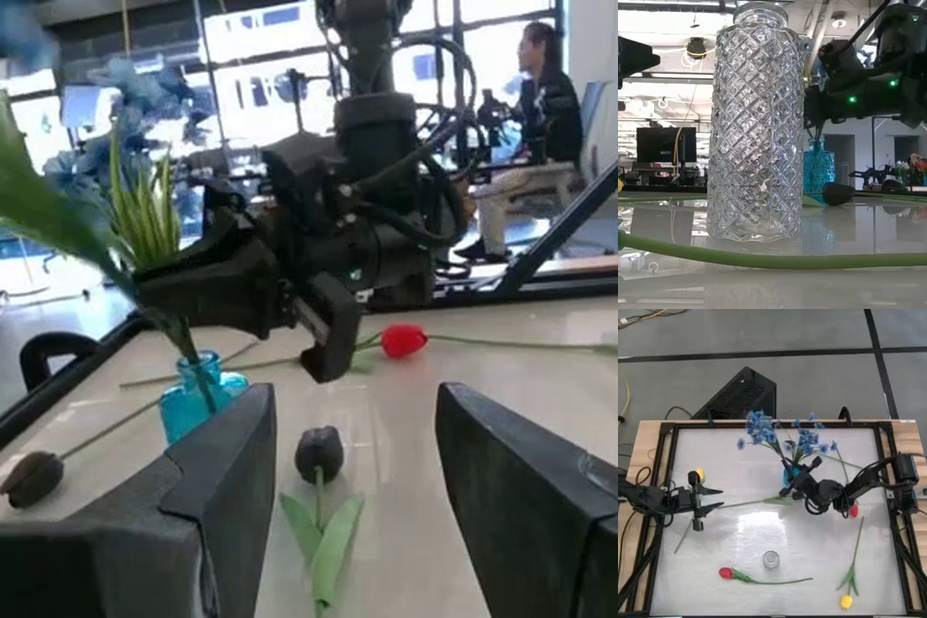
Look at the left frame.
> Quick one: the spot at (457, 407) nearer the lens than the dark bud at (319, 454)? Return JSON.
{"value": true}
> Quick one: the spot at (41, 368) nearer the lens than the spot at (191, 301)? Return JSON.
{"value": false}
> Quick one: the spot at (272, 369) nearer the lens than the spot at (112, 507)? Return JSON.
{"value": false}
> Quick one: the spot at (486, 404) nearer the lens than the spot at (122, 400)? Return JSON.
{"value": true}
> Distance, the dark bud at (319, 454) to the spot at (112, 507) in centimeters? Return JSON.
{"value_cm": 35}
